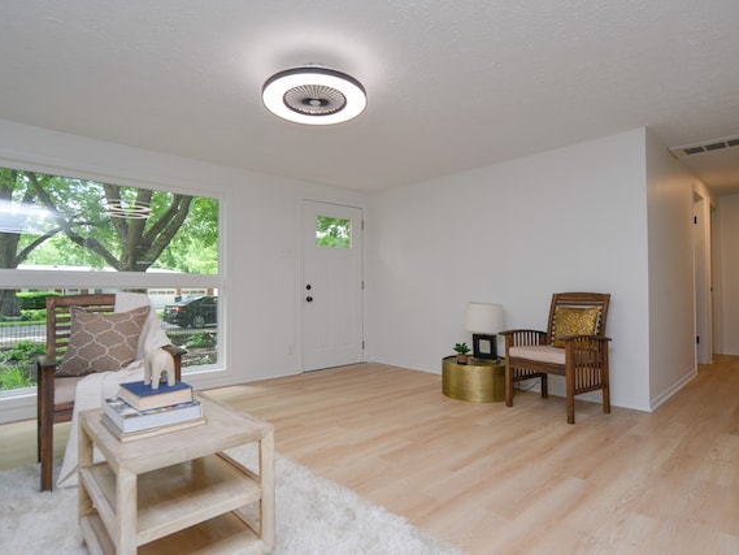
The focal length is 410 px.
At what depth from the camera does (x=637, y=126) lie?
325 cm

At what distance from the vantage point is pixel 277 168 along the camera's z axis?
4.35 metres

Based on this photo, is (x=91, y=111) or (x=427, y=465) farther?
(x=91, y=111)

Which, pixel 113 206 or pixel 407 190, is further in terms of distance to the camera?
pixel 407 190

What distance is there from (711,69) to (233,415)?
317 cm

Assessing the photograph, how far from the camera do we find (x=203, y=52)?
2.18 metres

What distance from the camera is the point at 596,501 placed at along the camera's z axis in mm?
1907

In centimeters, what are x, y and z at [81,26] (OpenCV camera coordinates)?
(-139, -121, 197)

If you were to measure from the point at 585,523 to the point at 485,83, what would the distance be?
2.38 m

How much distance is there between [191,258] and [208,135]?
4.13 feet

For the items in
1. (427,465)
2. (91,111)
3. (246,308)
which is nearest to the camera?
(427,465)

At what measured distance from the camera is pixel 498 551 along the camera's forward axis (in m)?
1.55

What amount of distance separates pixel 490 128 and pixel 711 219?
4.50 meters

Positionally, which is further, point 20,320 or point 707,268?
point 707,268

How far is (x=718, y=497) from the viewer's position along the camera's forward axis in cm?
194

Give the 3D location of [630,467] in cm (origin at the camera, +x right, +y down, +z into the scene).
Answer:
(144, 104, 226)

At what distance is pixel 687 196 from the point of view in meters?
4.30

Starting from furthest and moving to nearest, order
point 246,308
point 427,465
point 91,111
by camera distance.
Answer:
1. point 246,308
2. point 91,111
3. point 427,465

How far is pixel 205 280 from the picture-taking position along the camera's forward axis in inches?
162

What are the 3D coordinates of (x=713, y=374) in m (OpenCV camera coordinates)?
(3.74, 1.06, 4.48)

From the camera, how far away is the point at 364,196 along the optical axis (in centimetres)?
550

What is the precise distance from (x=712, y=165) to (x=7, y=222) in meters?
6.56

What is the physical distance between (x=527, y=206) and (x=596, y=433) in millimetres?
2115
